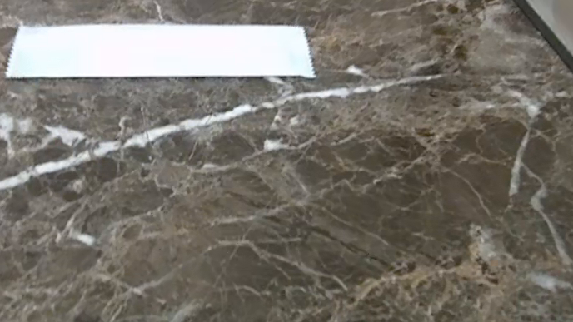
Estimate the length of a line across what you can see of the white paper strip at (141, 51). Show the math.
True size ≈ 15.9 cm
Edges: (11, 51), (309, 51)
Apparent size = 309 − 11 = 298 px
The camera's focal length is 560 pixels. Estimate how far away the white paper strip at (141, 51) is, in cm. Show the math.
Distance = focal length × true size ÷ apparent size = 560 × 15.9 ÷ 298 = 29.9 cm
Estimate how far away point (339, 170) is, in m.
0.254
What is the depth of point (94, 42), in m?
0.303
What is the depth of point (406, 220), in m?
0.237
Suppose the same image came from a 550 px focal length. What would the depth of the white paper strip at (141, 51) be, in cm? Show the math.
Distance = focal length × true size ÷ apparent size = 550 × 15.9 ÷ 298 = 29.3 cm
